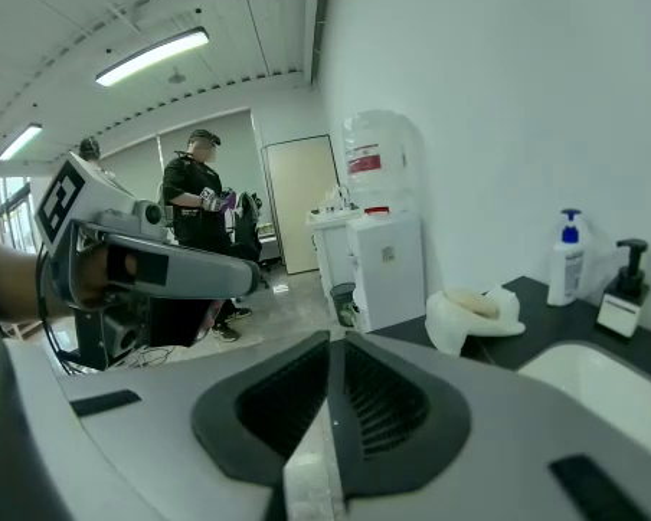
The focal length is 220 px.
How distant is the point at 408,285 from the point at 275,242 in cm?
263.9

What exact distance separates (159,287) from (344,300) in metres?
1.54

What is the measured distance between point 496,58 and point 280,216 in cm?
272.4

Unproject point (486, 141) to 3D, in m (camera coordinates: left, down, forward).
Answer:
(-0.394, -0.280, 0.404)

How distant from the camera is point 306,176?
2695 millimetres

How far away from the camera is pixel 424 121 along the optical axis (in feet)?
2.05

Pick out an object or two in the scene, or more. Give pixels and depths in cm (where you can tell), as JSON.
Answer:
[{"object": "person", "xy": [199, 226]}, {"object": "dish", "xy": [468, 324], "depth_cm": 26.0}]

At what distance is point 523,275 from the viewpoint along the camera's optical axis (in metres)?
0.40

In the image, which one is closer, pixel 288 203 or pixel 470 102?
pixel 470 102

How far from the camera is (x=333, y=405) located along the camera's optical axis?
0.824ft

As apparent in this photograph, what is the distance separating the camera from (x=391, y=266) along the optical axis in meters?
0.89

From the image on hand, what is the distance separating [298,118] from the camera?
264.7 centimetres

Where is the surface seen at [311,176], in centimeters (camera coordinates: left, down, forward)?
(18.6, -109.4, 269.7)

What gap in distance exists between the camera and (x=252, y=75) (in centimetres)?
232.8

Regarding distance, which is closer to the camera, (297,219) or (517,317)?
(517,317)

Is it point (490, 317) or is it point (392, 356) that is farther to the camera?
point (490, 317)

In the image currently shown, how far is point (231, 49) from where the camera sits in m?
1.67

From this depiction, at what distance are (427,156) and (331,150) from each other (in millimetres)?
2232
